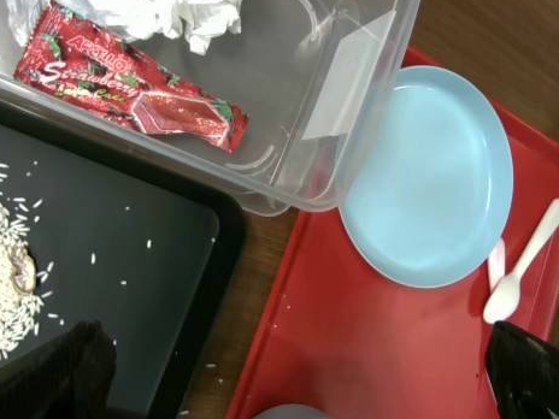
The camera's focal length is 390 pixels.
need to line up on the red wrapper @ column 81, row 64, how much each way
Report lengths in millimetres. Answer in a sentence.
Translate 132 millimeters left and 45 millimeters up.
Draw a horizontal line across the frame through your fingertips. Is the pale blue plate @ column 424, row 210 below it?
No.
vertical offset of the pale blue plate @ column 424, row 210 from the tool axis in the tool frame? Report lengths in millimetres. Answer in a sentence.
The gripper's vertical error to the pale blue plate @ column 424, row 210, expressed in its own frame, is 84 millimeters down.
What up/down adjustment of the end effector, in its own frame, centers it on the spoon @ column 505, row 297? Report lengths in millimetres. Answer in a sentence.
The gripper's vertical error to the spoon @ column 505, row 297, expressed in its own frame, is 168 millimeters down.
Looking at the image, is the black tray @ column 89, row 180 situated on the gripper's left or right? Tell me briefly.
Left for the black tray @ column 89, row 180.
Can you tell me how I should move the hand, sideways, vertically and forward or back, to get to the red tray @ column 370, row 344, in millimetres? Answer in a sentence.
Move 59 millimeters right, 179 millimeters down and 171 millimeters forward.
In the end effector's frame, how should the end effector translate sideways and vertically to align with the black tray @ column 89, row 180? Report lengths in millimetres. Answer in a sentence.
The in-plane displacement from the gripper axis to the black tray @ column 89, row 180 amounts to 133 millimeters left and 23 millimeters down.
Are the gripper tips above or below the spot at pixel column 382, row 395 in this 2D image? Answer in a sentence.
In the 2D image, the gripper tips are above the spot at pixel column 382, row 395.
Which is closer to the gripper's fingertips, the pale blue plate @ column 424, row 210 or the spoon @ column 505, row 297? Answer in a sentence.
Go with the pale blue plate.
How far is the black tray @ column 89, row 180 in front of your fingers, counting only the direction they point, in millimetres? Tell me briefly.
157 millimeters.
